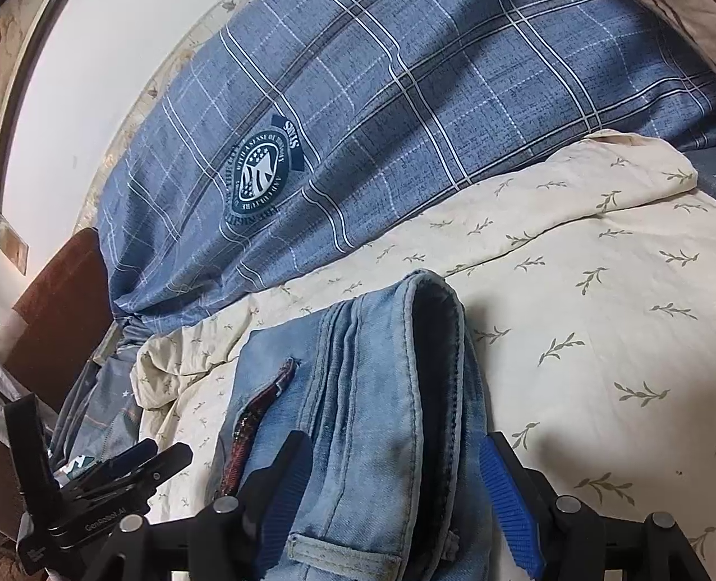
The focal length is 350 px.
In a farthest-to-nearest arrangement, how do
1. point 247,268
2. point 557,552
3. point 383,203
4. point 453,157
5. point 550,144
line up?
point 247,268 > point 383,203 > point 453,157 > point 550,144 > point 557,552

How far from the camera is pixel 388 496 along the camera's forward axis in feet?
0.410

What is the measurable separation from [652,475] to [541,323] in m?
0.107

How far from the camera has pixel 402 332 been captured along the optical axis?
0.529ft

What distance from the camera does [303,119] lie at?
406mm

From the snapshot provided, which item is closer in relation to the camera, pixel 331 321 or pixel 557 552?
pixel 557 552

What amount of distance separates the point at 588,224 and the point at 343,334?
0.609 feet

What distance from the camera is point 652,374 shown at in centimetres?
11.4

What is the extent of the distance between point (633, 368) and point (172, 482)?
484 millimetres

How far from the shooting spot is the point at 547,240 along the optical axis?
0.216 meters

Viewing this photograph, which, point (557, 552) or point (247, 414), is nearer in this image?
point (557, 552)

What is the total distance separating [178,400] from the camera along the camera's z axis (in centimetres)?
49.6

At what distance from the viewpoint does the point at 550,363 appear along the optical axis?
0.512 ft

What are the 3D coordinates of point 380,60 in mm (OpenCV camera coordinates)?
(18, -273, 340)

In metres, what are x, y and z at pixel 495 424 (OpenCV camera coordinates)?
(0.072, 0.069, 0.160)

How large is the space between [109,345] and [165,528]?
0.823 m

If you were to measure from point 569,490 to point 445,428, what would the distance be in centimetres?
6.7

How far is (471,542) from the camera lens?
0.375 feet

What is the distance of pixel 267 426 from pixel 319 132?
344 millimetres

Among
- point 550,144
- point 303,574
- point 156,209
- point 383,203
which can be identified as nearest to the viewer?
point 303,574

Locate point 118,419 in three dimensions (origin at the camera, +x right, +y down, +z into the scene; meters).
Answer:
(-0.441, 0.207, 0.482)

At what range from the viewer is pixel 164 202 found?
21.79 inches

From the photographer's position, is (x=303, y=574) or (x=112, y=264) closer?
(x=303, y=574)
